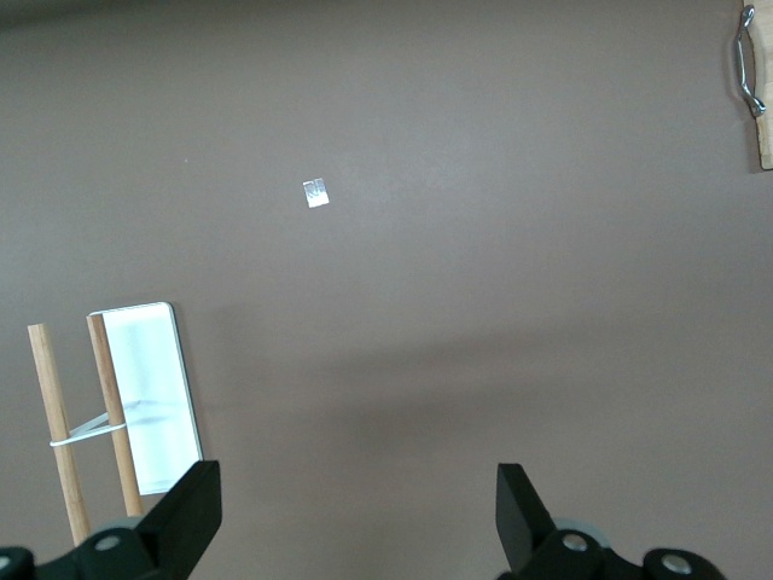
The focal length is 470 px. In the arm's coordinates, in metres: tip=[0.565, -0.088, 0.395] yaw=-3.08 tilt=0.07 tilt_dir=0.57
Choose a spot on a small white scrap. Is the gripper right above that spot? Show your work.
Small white scrap: at (318, 198)
Going straight down, the gripper lands at: (402, 305)
Offset right in the image: about -0.098 m
Offset up in the image: about 0.130 m
Image right, in the arm's axes = (cos(yaw), sin(yaw)) = (cos(-3.08), sin(-3.08)) = (-0.998, -0.062)
Image up, in the arm's axes = (-sin(yaw), cos(yaw)) = (0.062, -0.998)
Move = offset right * image right + offset up * image up = -0.098 * (-0.998, -0.062) + 0.130 * (0.062, -0.998) = (0.106, -0.124) m
Target = tip + move = (0.565, -0.088) + (0.106, -0.124) = (0.671, -0.212) m
Length of the move = sqrt(0.106^2 + (-0.124)^2) = 0.163 m
Lined up (within 0.02 m)? 0.163 >= 0.02, so no
